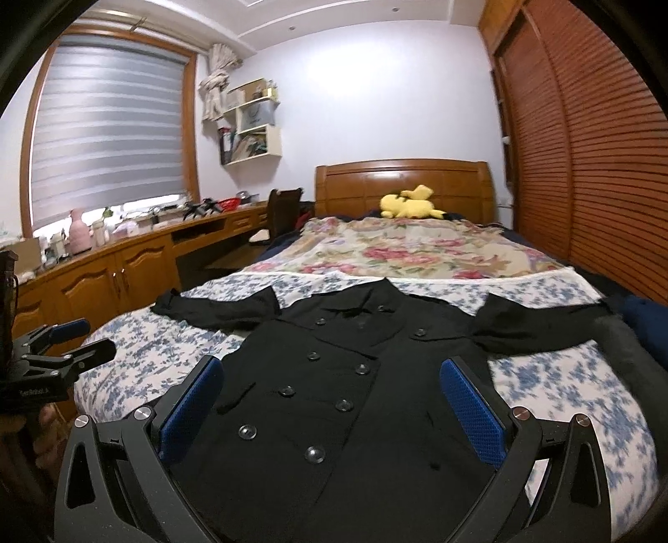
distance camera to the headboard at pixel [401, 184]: 1.80 m
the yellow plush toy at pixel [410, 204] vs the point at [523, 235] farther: The yellow plush toy at pixel [410, 204]
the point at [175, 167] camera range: 1.61 m
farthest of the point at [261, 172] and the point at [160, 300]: The point at [261, 172]
